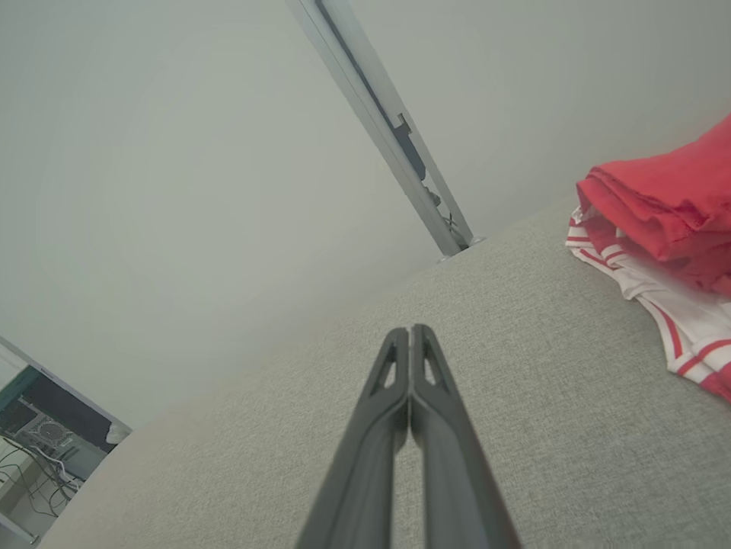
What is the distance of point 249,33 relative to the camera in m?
0.615

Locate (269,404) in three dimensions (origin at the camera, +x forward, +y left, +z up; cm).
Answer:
(39.6, 10.1, -13.7)

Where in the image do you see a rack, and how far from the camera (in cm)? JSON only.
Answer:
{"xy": [27, 435], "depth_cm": 129.3}

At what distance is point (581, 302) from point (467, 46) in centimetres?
50.8

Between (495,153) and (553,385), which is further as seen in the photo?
(495,153)

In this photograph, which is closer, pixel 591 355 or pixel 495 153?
pixel 591 355

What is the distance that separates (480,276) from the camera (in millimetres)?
355

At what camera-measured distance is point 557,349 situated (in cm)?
22.2

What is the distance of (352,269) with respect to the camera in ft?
2.554

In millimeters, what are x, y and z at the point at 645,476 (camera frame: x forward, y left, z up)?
(142, -121, -87)

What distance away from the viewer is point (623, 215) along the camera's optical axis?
19.6 centimetres

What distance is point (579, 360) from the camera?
20.6cm

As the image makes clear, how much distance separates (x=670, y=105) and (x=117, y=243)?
1.036 meters

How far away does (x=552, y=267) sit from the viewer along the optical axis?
0.297 m

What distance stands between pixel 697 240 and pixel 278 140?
0.644 metres

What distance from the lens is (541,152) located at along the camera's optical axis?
64.7cm

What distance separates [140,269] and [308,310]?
1.136 feet

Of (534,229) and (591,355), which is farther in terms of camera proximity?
(534,229)
